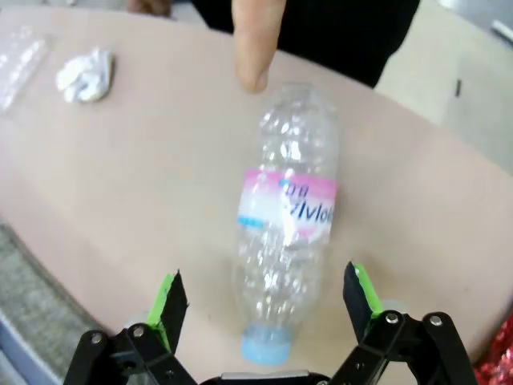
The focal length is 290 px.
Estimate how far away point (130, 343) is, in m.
0.086
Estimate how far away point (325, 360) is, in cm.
18.5
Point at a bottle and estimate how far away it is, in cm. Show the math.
Location: (287, 198)
Edges: (238, 216), (328, 231)
Apparent span = sqrt((328 - 238)^2 + (231 - 216)^2) = 91 px
Physical span: about 5.1 cm
Distance = focal length * physical span / apparent span = 290 * 5.1 / 91 = 16.3 cm
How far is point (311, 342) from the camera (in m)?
0.189
